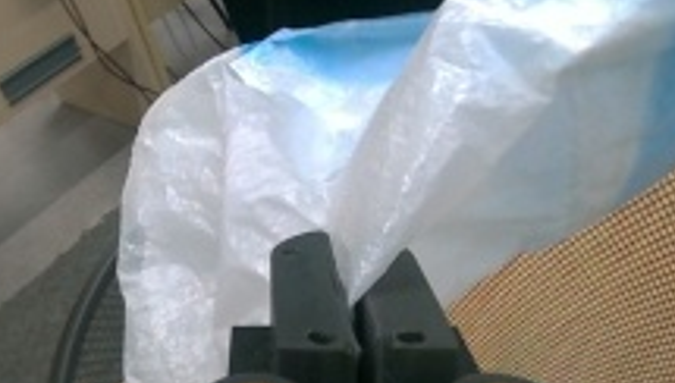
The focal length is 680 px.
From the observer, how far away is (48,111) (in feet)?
6.81

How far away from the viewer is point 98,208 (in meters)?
1.65

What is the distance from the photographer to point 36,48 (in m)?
1.45

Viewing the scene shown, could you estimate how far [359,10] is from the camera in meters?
1.44
